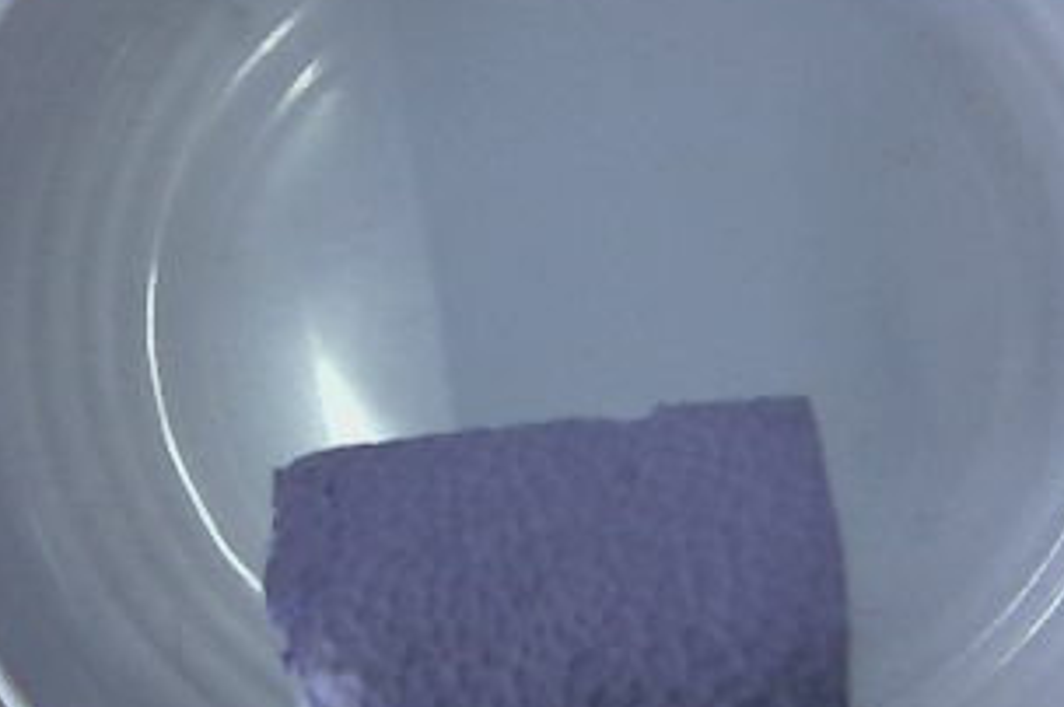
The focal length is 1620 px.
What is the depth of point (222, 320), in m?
0.240
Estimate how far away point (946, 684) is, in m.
0.254
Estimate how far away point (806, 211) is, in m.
0.234
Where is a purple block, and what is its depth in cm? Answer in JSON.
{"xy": [530, 586], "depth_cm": 15.4}
